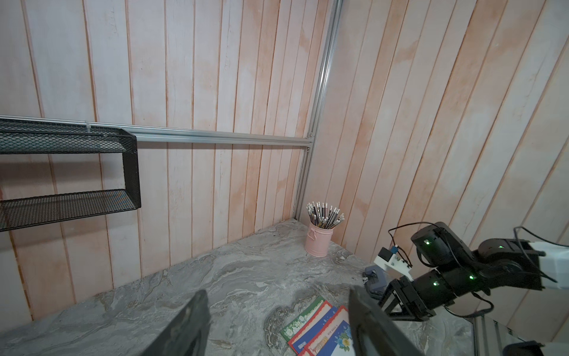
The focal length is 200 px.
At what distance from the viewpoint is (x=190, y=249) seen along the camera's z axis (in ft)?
2.102

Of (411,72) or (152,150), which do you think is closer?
(152,150)

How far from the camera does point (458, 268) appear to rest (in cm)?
36.9

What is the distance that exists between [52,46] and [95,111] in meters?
0.105

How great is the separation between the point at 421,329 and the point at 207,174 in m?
0.723

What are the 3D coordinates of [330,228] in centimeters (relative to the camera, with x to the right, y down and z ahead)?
(18.4, 15.6, 71.2)

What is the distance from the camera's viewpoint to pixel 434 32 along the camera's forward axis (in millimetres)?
624

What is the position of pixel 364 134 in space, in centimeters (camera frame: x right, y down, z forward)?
(33.9, -17.8, 79.1)

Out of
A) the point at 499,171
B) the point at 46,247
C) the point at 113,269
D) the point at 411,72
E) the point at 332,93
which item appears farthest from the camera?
the point at 332,93

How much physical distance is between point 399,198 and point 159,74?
824mm

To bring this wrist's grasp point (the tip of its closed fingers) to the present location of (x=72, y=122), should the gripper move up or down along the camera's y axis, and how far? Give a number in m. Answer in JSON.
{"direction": "up", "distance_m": 0.157}

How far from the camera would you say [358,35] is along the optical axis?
766mm

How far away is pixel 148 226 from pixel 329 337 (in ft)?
1.729

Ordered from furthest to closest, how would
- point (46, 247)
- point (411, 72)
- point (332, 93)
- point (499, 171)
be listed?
point (332, 93) > point (411, 72) > point (499, 171) > point (46, 247)

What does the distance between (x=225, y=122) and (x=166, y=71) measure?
7.70 inches

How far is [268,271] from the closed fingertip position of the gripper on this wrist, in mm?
578

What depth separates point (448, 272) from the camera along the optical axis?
1.238 ft

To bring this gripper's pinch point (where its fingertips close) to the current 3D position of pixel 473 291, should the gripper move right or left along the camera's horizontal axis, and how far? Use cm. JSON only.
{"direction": "right", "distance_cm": 35.1}

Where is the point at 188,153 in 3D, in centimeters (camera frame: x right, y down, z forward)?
(-25.8, -7.7, 56.7)

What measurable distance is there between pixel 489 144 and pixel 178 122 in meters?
0.872

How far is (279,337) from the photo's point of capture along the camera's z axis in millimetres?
451

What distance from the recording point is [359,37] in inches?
30.05

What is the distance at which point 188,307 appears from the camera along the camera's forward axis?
0.080 m

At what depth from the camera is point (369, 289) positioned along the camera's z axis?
611 mm

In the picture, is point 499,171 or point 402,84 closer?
point 499,171

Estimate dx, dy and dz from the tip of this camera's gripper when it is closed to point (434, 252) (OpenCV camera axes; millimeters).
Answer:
(299, 76, 288)

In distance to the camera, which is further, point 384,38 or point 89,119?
point 384,38
